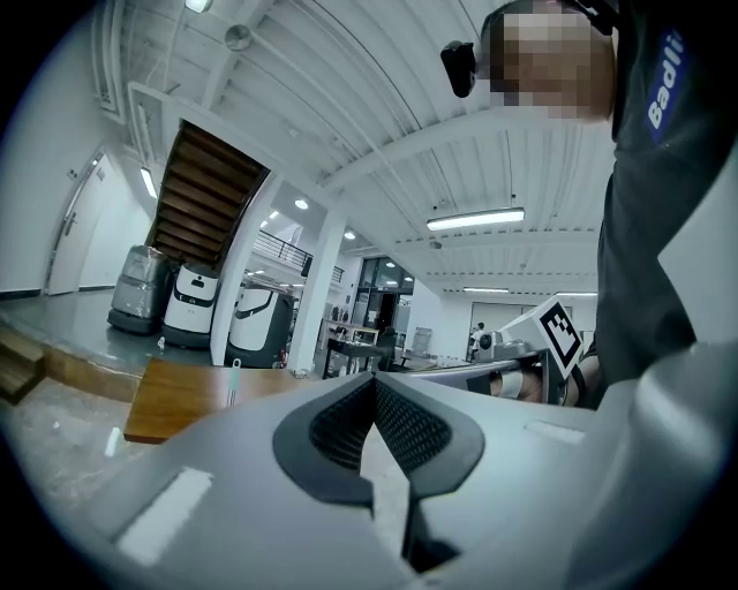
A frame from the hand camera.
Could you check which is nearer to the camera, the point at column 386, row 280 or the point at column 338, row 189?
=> The point at column 338, row 189.
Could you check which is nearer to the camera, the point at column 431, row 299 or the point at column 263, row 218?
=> The point at column 263, row 218.
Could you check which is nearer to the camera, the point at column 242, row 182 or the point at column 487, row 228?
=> The point at column 242, row 182.
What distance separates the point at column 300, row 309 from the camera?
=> 203 cm.
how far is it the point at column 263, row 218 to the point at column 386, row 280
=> 423 cm.
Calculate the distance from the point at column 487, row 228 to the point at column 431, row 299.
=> 309 cm.
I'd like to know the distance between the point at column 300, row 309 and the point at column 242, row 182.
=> 184 cm.
